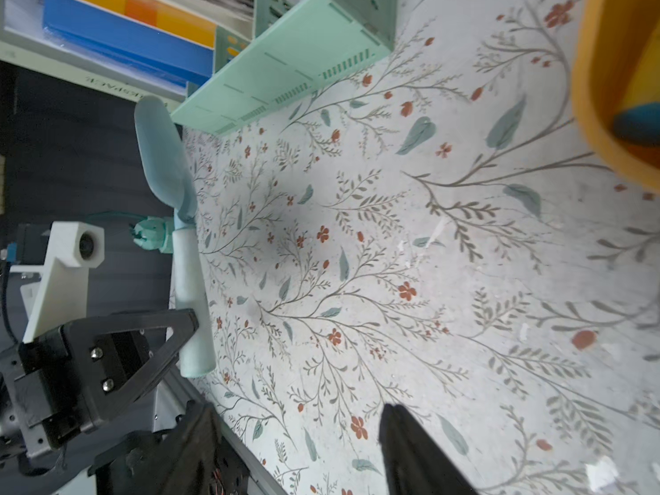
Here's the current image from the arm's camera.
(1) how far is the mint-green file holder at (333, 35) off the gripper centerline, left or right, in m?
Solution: right by 0.024 m
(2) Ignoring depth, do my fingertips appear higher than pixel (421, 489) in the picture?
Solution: yes
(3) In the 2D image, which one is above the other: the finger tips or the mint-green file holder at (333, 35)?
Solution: the mint-green file holder at (333, 35)
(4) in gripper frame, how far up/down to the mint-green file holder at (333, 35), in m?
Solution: up by 0.124 m
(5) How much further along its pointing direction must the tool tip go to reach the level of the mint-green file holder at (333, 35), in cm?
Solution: about 22.8 cm
